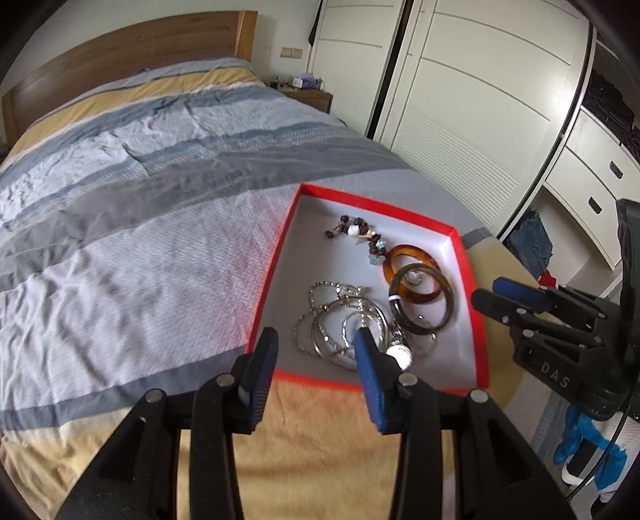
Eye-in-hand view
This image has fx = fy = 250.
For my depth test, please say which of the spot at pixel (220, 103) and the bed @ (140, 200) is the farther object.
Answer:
The more distant is the spot at pixel (220, 103).
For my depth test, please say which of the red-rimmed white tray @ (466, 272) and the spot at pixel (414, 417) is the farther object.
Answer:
The more distant is the red-rimmed white tray @ (466, 272).
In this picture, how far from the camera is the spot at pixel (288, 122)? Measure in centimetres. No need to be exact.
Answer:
It's about 53 cm away.
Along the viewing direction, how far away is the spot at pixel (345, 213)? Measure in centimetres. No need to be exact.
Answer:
Its depth is about 29 cm.
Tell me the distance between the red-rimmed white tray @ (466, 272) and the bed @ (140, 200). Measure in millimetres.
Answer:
418 mm
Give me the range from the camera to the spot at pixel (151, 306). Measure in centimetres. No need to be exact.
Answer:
Roughly 18 cm from the viewpoint.
